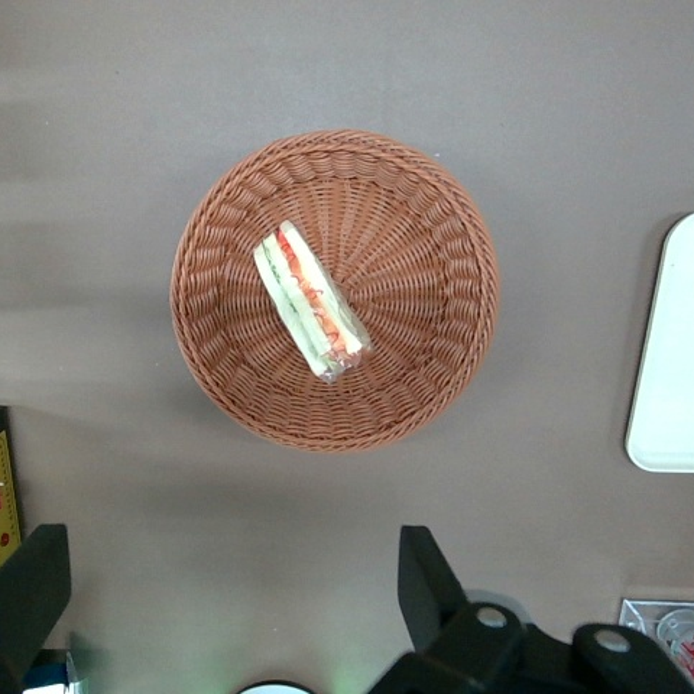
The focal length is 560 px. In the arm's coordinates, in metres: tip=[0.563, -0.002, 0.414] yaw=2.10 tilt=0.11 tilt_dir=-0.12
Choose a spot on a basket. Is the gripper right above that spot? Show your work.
Basket: pixel (389, 223)
Where the gripper would land: (288, 322)
Offset right in the picture ≈ 0.091 m
Offset up in the picture ≈ 0.079 m
Picture right, in the arm's axes = (cos(yaw), sin(yaw)) = (cos(2.10), sin(2.10)) = (-0.505, 0.863)
Picture up, in the arm's axes = (-sin(yaw), cos(yaw)) = (-0.863, -0.505)
Move = offset right × picture right + offset up × picture up = 0.091 × (-0.505, 0.863) + 0.079 × (-0.863, -0.505) = (-0.114, 0.039) m
Goal = tip + move = (0.563, -0.002) + (-0.114, 0.039) = (0.449, 0.037) m
Distance to move = √((-0.114)² + 0.039²) = 0.120 m
Lined up (within 0.02 m)? 0.120 ≥ 0.02, so no
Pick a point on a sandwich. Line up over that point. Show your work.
Sandwich: pixel (331, 339)
Where the gripper would land: (288, 322)
Offset right in the picture ≈ 0.036 m
Offset up in the picture ≈ -0.008 m
Picture right, in the arm's axes = (cos(yaw), sin(yaw)) = (cos(2.10), sin(2.10)) = (-0.505, 0.863)
Picture up, in the arm's axes = (-sin(yaw), cos(yaw)) = (-0.863, -0.505)
Move = offset right × picture right + offset up × picture up = 0.036 × (-0.505, 0.863) + (-0.008) × (-0.863, -0.505) = (-0.011, 0.035) m
Goal = tip + move = (0.563, -0.002) + (-0.011, 0.035) = (0.552, 0.033) m
Distance to move = √((-0.011)² + 0.035²) = 0.037 m
Lined up already (within 0.02 m)? 0.037 ≥ 0.02, so no
